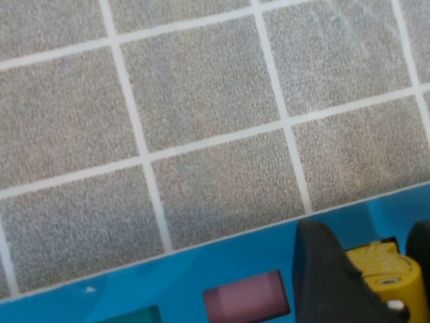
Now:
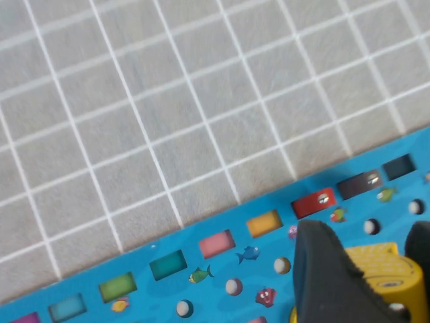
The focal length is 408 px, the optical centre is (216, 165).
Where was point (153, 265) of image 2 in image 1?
out of view
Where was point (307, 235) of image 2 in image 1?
on the gripper
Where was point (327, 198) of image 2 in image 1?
out of view
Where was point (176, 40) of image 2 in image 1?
out of view
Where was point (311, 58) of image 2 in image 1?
out of view
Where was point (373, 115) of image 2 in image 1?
out of view
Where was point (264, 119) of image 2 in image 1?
[390, 23]
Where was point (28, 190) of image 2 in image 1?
out of view
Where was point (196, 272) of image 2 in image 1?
out of view
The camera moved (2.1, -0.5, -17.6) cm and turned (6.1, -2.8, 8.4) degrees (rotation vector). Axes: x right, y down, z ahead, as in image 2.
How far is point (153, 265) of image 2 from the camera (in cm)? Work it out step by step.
Same point in image 1: out of view, so can't triangulate
Depth ≈ 29.0 cm
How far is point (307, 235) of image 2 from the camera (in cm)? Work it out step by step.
Same point in image 1: it moves with the camera, so can't triangulate
Depth ≈ 10.3 cm
